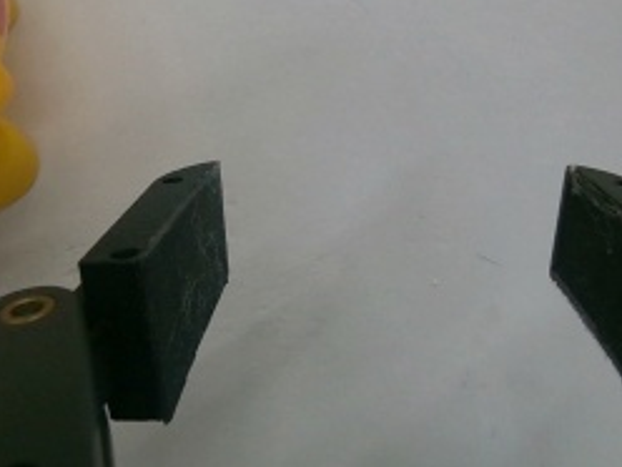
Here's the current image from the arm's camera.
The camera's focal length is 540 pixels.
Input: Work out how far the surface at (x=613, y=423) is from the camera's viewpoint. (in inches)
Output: around 5.6 inches
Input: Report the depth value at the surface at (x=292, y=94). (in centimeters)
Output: around 17.7 centimeters
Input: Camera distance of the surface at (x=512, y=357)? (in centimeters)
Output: around 14.7 centimeters
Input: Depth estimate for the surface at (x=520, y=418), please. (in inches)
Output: around 5.5 inches
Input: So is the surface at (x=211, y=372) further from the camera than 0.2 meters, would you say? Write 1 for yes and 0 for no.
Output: 0
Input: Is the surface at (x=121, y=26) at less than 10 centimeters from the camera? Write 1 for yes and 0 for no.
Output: 0
